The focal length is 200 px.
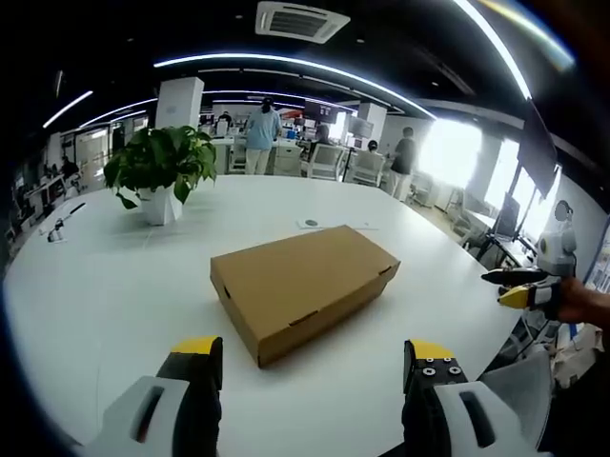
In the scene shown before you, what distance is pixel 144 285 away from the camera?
0.291m

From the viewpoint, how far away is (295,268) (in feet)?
0.957

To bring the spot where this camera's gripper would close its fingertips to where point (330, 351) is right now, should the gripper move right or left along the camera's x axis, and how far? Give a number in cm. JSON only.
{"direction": "right", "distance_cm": 2.7}

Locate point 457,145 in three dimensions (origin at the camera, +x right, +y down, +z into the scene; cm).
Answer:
(325.1, -233.5, 323.6)

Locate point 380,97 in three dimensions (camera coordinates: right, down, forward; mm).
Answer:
(1673, -3808, 3814)

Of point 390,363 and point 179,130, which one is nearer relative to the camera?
point 390,363

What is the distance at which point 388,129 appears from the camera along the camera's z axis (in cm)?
474.2

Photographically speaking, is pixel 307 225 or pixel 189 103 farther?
pixel 189 103

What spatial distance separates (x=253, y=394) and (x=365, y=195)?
40.71 inches

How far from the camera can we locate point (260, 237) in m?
0.513

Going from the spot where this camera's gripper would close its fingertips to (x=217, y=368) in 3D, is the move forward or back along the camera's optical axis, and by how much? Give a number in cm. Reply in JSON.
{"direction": "back", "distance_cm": 4.4}

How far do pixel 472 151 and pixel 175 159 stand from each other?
489.3 cm

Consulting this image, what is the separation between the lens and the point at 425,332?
330 mm

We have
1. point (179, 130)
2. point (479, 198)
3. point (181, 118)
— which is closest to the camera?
point (179, 130)

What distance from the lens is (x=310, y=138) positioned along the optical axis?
286.2 centimetres

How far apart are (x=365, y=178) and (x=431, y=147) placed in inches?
104.36

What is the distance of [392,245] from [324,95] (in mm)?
6236

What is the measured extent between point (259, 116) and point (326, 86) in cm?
329.3

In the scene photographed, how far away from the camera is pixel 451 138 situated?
3358 millimetres

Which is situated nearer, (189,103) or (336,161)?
(336,161)

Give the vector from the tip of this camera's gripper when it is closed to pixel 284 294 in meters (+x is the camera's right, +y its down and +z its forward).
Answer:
(-0.035, 0.008, 0.119)

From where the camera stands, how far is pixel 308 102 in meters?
2.485

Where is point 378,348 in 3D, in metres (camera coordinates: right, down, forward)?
(0.107, 0.169, 0.293)

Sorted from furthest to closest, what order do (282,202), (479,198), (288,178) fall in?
(479,198) > (288,178) > (282,202)

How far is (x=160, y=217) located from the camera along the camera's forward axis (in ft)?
1.497

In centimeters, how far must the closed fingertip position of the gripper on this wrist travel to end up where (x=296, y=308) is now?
10.8

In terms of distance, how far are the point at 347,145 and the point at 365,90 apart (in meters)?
2.106
